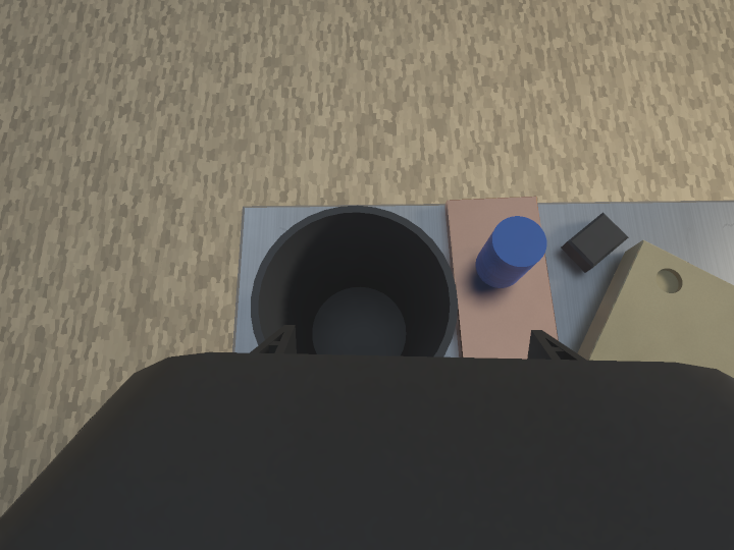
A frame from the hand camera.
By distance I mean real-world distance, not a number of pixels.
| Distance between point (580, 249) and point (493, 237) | 2.5 inches |
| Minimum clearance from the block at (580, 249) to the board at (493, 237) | 0.5 inches |
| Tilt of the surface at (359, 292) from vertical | 88° |
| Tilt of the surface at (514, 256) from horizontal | 0° |
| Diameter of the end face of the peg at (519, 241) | 1.0 inches |
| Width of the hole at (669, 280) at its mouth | 0.5 inches |
